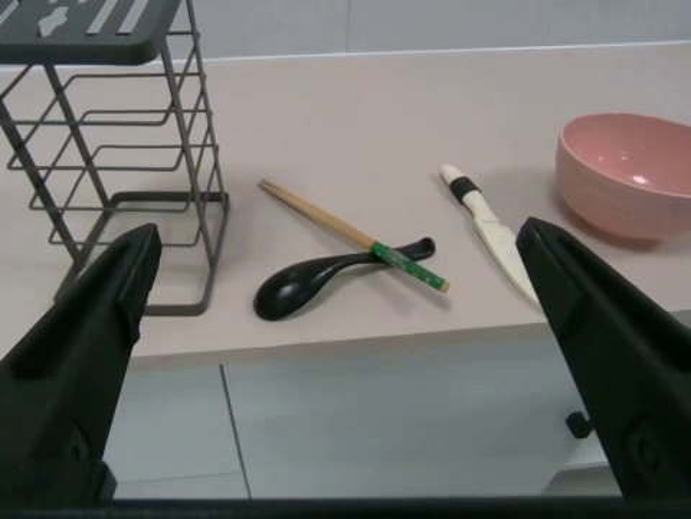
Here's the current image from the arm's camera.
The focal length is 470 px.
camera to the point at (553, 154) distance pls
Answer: Estimated at 56.5 cm.
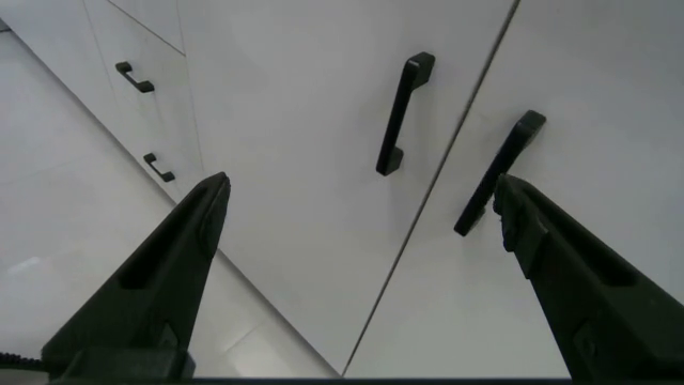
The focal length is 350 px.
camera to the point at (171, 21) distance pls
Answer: Estimated at 46.4 cm.
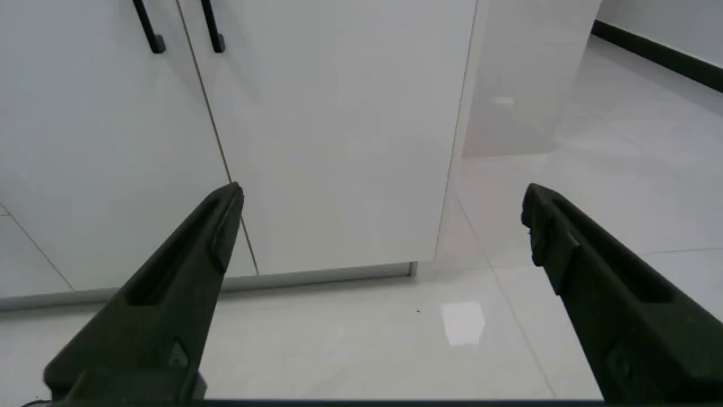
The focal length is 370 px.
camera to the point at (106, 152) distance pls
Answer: Estimated at 57.9 cm.
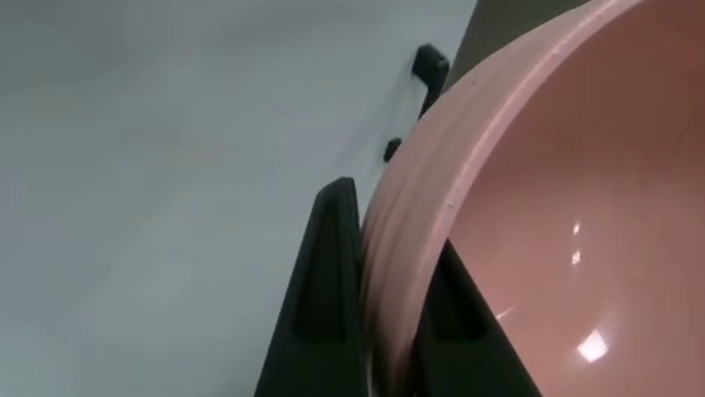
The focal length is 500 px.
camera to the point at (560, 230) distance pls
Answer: Estimated at 15.8 cm.
